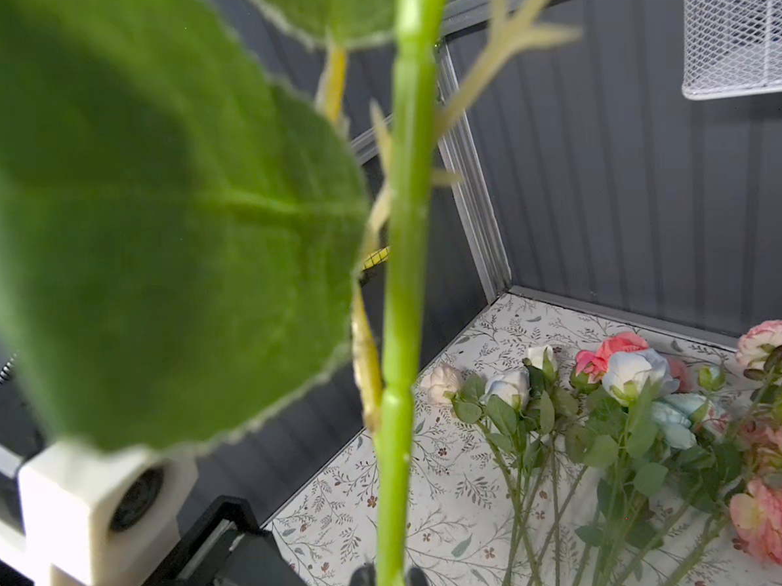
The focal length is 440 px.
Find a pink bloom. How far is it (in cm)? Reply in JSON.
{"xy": [770, 514], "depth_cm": 40.1}
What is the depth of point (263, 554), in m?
0.158
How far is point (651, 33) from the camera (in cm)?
48.8
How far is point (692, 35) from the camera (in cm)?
37.5
